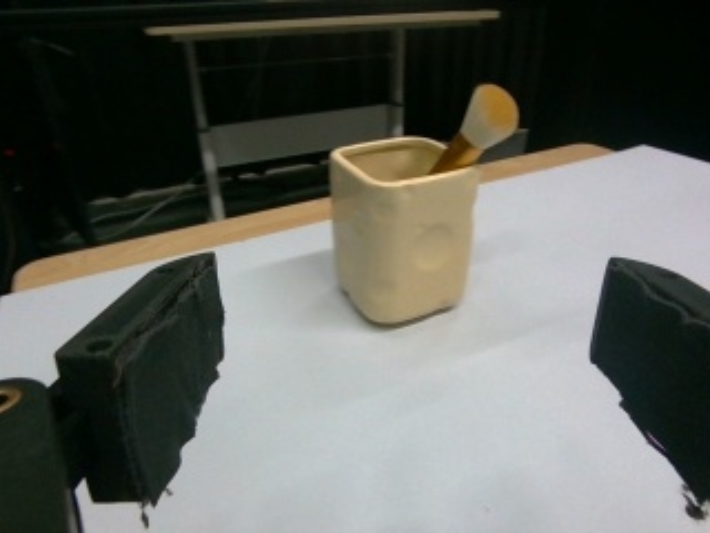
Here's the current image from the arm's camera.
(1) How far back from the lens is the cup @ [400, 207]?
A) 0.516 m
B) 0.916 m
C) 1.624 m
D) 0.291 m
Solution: D
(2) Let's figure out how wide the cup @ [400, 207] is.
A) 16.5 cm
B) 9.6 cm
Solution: B
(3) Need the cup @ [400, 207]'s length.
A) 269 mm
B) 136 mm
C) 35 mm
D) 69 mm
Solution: B
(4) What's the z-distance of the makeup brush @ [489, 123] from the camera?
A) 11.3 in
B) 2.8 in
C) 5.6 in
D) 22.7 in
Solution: A
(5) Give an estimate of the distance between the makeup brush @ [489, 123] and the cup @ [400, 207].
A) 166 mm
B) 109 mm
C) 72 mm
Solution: C
